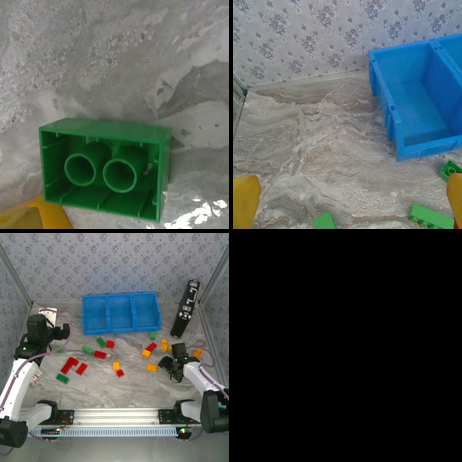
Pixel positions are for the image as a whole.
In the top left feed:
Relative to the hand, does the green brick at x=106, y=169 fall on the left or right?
left
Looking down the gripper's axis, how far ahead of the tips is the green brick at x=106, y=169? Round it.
0.01 metres
